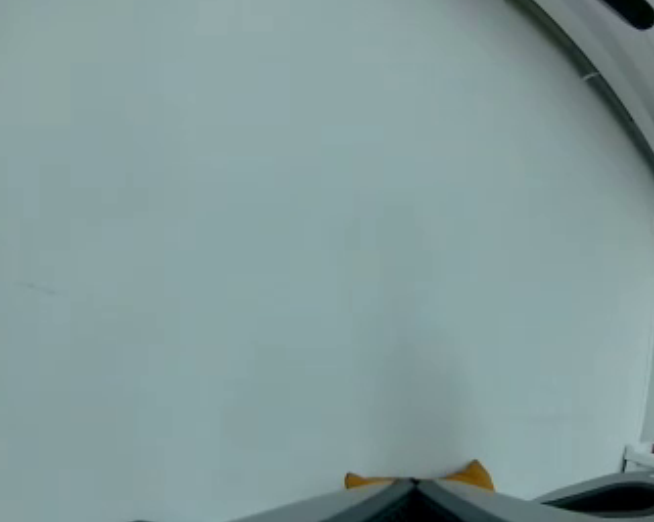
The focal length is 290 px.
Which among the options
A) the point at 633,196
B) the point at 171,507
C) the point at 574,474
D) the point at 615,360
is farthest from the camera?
the point at 633,196

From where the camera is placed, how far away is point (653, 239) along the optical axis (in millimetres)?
1143

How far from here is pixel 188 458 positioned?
1.449 ft

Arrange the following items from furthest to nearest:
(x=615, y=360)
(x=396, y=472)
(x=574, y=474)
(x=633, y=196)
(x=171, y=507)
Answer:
(x=633, y=196)
(x=615, y=360)
(x=574, y=474)
(x=396, y=472)
(x=171, y=507)

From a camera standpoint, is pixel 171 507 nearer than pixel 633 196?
Yes

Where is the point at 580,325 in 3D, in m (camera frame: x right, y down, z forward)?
(0.869, 0.183, 0.763)

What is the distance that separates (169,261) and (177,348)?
0.15m

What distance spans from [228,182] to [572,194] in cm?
111.7

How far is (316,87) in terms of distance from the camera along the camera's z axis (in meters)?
0.66

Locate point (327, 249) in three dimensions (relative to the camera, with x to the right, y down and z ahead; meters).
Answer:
(0.002, -0.023, 0.590)

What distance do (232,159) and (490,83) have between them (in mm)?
833

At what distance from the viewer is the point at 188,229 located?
535 millimetres

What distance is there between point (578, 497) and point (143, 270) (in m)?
0.62

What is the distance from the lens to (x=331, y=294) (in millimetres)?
573

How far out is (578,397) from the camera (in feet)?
2.31

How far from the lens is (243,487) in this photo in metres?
0.45

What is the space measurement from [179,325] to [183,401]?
12.8cm

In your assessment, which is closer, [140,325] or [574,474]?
[140,325]

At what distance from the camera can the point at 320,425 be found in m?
0.51

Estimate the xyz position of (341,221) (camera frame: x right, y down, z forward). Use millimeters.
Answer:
(28, -78, 609)

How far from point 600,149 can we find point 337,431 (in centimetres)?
163.6

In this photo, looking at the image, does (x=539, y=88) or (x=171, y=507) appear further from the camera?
(x=539, y=88)

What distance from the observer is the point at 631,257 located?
38.78 inches
